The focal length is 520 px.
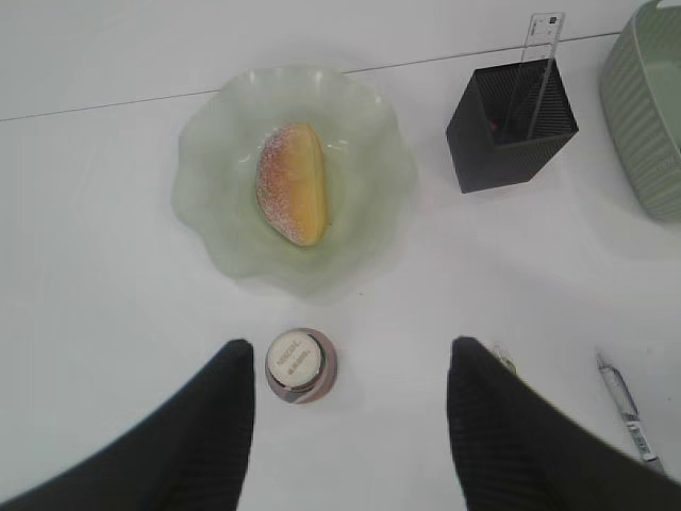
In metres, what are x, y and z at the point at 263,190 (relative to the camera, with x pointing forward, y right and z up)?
(0.468, -0.070, 0.044)

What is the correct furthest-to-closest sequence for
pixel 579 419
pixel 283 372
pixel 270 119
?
1. pixel 270 119
2. pixel 579 419
3. pixel 283 372

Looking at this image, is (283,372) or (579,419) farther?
(579,419)

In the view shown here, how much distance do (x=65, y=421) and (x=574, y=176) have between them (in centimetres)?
53.3

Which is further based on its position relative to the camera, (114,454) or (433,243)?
(433,243)

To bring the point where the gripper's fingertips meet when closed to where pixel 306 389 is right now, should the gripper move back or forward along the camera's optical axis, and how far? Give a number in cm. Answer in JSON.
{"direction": "forward", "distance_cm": 23.7}

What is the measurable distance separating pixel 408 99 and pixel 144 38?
29.5 centimetres

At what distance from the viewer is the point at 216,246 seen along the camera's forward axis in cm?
46.0

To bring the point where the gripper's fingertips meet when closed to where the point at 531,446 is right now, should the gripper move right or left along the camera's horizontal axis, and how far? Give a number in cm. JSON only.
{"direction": "right", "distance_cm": 2.5}

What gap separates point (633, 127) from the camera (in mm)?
496

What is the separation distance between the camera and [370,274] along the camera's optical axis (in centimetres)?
50.4

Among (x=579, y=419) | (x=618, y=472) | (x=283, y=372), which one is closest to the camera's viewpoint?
(x=618, y=472)

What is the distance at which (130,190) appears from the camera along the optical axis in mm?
525

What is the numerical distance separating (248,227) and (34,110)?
26.4 cm

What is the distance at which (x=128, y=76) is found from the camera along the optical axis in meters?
0.562

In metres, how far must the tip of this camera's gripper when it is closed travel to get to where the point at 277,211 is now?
0.352

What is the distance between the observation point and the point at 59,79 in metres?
0.559

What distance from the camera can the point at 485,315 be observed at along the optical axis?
494 millimetres

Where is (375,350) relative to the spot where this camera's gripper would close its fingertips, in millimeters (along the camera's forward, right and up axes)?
(362, 29, -72)

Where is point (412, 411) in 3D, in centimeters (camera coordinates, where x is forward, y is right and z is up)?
(46.8, 6.3, -15.4)

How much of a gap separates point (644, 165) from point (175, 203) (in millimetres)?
431

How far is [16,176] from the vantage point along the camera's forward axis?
0.527m

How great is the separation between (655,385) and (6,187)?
0.644 m

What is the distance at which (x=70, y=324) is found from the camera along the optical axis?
0.486m

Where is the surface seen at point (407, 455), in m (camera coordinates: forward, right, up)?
(0.458, 0.057, -0.188)

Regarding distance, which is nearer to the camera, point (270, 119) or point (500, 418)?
point (500, 418)

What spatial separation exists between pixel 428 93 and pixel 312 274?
23.8cm
